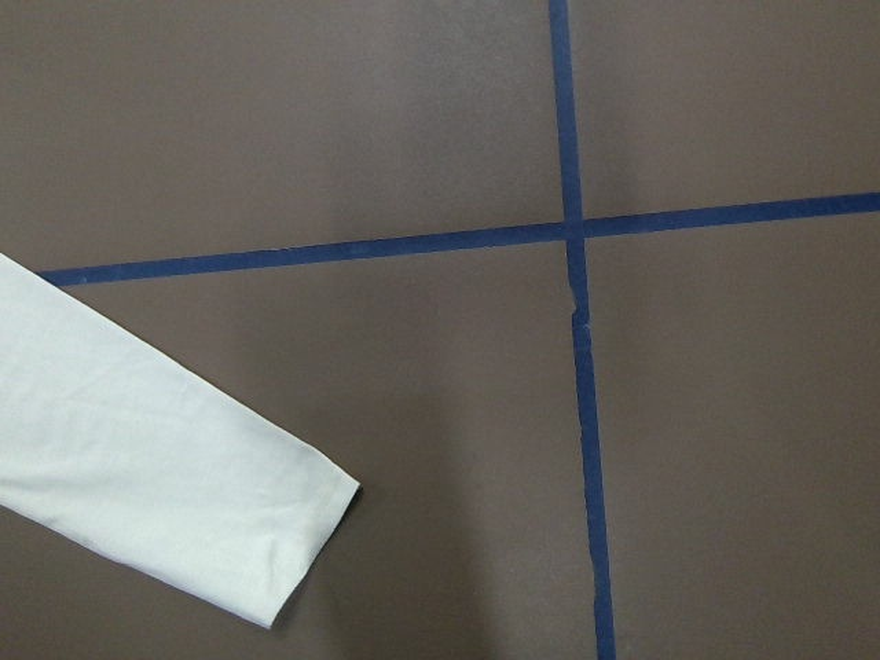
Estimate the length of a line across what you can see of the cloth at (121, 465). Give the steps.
Real span ≈ 12.4 cm
Edges: (76, 540), (182, 367)
Apparent span = √((182 − 76)² + (540 − 367)²) = 203 px
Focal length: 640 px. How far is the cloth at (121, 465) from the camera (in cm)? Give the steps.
Depth = focal length × real span / apparent span = 640 × 12.4 / 203 = 39.1 cm
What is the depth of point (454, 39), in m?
0.353
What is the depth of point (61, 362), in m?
0.378
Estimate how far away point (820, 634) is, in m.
0.336
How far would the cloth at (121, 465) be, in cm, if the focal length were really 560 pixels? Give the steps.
Depth = focal length × real span / apparent span = 560 × 12.4 / 203 = 34.2 cm
